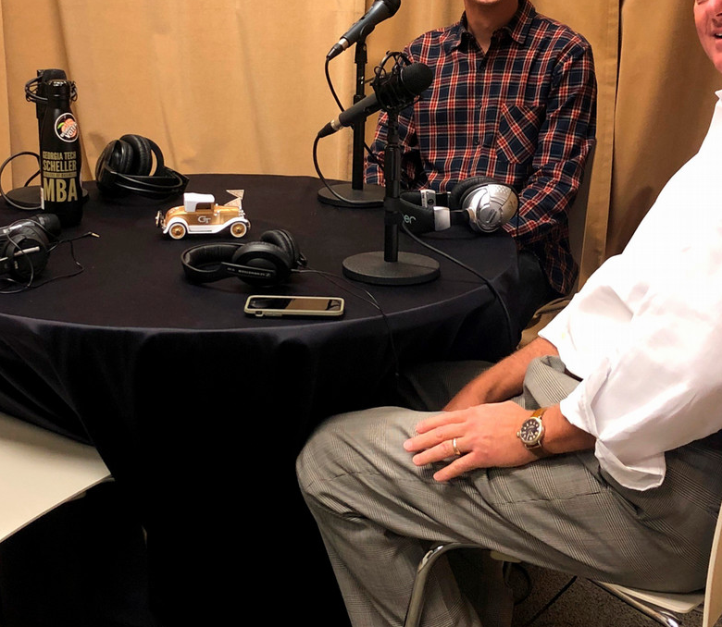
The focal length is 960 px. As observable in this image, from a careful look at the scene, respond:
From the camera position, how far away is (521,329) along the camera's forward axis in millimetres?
1918

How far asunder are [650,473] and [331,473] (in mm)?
440

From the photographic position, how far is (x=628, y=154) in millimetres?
3008

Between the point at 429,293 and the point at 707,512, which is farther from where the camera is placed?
the point at 429,293

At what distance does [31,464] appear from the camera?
147 cm

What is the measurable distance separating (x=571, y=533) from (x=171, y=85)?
2.70 meters

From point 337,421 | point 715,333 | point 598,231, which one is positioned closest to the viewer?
point 715,333

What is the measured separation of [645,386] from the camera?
1.22 meters

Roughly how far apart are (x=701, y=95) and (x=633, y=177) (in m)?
0.30

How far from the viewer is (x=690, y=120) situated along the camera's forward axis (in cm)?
298

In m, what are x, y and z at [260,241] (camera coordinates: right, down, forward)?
(-0.16, -0.12, 1.55)

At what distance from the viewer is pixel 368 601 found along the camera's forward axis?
1447 mm

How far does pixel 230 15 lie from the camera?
3.41 meters

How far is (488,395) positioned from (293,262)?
0.38 metres

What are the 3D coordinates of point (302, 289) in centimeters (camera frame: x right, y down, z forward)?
(-9, -4, 151)

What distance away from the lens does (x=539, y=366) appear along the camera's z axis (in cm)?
150

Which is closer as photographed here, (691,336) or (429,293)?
(691,336)

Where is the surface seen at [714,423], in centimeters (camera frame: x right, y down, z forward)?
(43, 13, 122)

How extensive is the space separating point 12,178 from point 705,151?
291 cm

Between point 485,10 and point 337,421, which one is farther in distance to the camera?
point 485,10

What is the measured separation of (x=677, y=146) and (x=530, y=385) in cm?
179

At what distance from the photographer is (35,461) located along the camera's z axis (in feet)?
4.85

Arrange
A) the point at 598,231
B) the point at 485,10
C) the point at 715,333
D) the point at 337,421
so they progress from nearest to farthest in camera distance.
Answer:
the point at 715,333 → the point at 337,421 → the point at 485,10 → the point at 598,231
